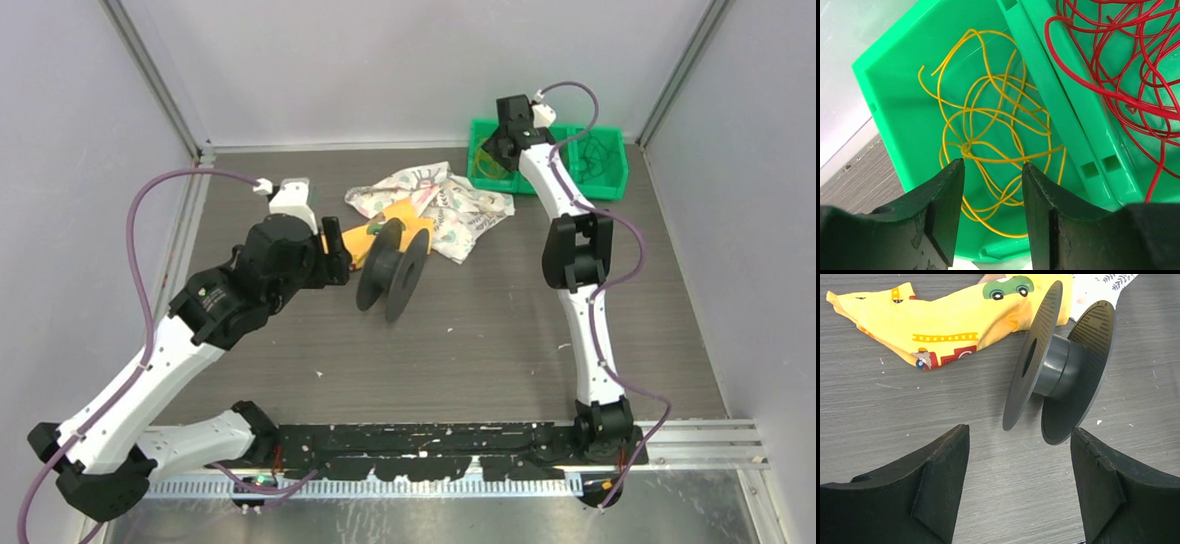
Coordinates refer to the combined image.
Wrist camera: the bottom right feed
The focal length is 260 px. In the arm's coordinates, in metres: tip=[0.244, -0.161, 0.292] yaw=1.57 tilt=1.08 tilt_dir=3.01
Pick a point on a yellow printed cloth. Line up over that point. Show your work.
Yellow printed cloth: pixel (942, 319)
Spot straight below the gripper: (978, 445)
Offset right in the picture: about -0.065 m
Offset up in the picture: about 0.192 m
Picture right, in the arm's axes = (cos(yaw), sin(yaw)) = (cos(1.57), sin(1.57)) = (0.001, 1.000)
Picture up, in the arm's axes = (-sin(yaw), cos(yaw)) = (-1.000, 0.001)
Move = offset right * picture right + offset up * picture up = -0.065 * (0.001, 1.000) + 0.192 * (-1.000, 0.001) = (-0.192, -0.065) m
Goal = tip + move = (0.244, -0.161) + (-0.192, -0.065) = (0.052, -0.226) m
Distance to move = sqrt((-0.192)^2 + (-0.065)^2) = 0.203 m
Already lined up (within 0.02 m)? 0.203 >= 0.02, so no
